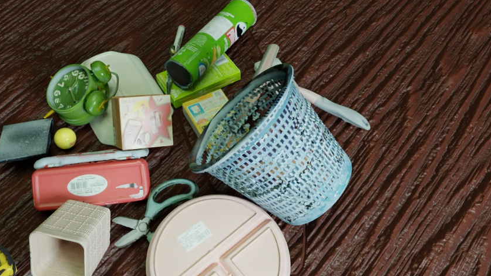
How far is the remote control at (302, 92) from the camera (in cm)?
109.8
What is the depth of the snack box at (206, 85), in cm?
111.8
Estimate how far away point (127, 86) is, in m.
1.075
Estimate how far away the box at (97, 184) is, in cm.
96.7
